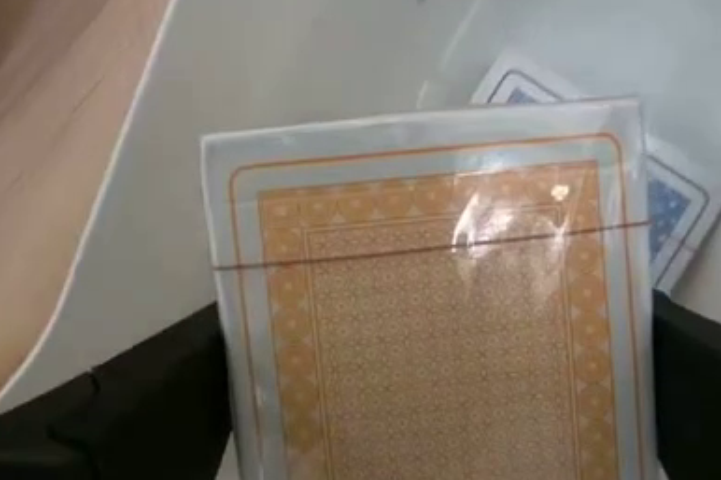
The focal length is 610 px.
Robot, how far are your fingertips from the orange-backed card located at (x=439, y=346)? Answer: Around 23mm, I'd say.
